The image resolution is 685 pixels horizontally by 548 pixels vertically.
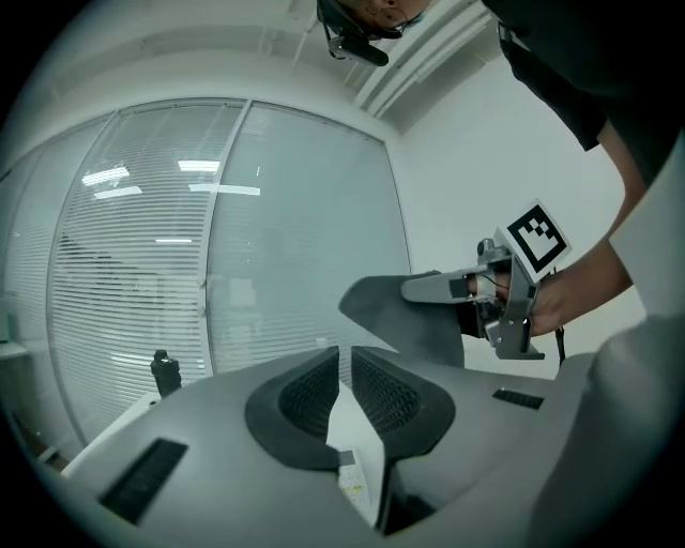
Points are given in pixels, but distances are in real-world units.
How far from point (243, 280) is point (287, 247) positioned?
0.235 meters

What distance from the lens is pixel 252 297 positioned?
0.596 m

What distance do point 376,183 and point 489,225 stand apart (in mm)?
798

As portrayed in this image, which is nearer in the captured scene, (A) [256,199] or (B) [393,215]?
(A) [256,199]

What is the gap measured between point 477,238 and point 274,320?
3.997 ft

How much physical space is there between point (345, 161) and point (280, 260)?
803 millimetres

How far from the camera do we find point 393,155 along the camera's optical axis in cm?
123.1

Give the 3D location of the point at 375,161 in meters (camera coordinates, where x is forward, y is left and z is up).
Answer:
(1.096, -0.251, 0.883)

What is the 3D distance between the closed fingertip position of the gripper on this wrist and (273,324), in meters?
0.606

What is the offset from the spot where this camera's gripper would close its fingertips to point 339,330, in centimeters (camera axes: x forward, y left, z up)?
(63.7, 2.3, -21.6)

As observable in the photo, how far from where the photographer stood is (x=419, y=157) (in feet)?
3.974

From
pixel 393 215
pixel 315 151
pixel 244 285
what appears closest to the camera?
pixel 244 285

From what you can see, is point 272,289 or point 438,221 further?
point 438,221

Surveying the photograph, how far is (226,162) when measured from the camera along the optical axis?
0.603m

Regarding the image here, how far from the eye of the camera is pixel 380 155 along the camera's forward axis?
1.147 meters

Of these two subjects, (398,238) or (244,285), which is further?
(398,238)

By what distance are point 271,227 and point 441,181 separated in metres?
1.256

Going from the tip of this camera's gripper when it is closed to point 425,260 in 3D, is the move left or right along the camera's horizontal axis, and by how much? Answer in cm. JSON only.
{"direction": "right", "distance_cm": 60.4}

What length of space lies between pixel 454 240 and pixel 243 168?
4.324 ft

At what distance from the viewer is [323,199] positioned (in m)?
0.823

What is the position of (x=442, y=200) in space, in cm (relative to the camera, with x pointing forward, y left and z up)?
(103.4, -74.4, 55.0)

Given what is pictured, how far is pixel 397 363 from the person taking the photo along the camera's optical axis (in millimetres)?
80

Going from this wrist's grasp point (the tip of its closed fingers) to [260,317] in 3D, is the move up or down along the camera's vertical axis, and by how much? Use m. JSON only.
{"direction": "down", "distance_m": 0.121}

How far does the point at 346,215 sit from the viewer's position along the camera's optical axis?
2.865ft

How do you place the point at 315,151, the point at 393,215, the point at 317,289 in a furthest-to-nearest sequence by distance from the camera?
the point at 393,215 > the point at 315,151 > the point at 317,289

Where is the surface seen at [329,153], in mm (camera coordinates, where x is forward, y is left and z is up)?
(899, 89, 780)

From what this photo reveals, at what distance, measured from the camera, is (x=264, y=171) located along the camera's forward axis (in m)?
0.692
